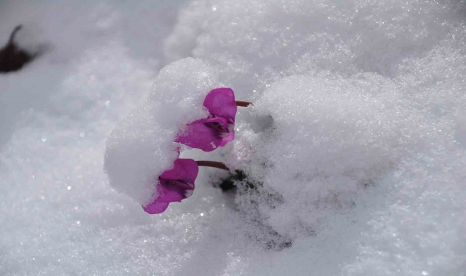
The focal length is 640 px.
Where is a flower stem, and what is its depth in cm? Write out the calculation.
Position in the image: (212, 164)
Edges: (195, 162), (229, 168)
Size in pixels = √((229 − 195)² + (168 − 162)²) = 35 px
True size ≈ 1.0 cm
Distance from the camera = focal length × true size / size in pixels = 640 × 1.0 / 35 = 18.3 cm
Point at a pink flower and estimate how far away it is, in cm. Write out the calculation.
Position in the image: (213, 123)
Edges: (194, 147), (233, 92)
Size in pixels = √((233 − 194)² + (147 − 92)²) = 67 px
True size ≈ 1.9 cm
Distance from the camera = focal length × true size / size in pixels = 640 × 1.9 / 67 = 18.1 cm
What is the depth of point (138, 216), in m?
0.199
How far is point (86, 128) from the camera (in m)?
0.223
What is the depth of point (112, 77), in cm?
23.2
